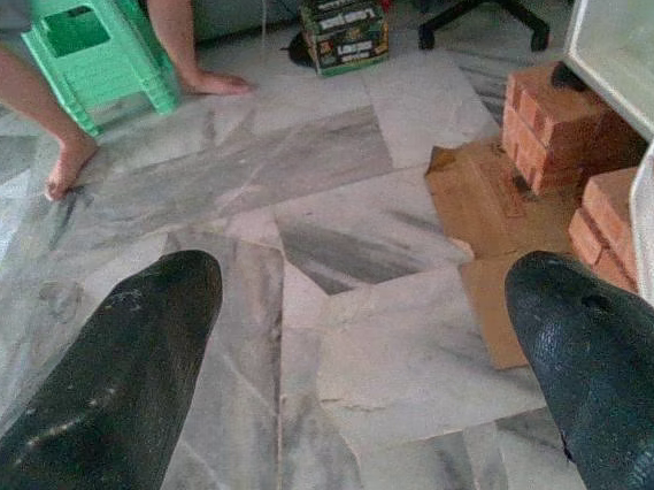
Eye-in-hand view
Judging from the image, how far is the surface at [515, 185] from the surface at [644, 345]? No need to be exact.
103 centimeters
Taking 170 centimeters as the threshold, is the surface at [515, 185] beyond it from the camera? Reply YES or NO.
NO
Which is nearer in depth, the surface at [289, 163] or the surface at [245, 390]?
the surface at [245, 390]
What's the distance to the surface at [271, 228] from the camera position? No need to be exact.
109 centimeters
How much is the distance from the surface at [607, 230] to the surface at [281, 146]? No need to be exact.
84 centimeters
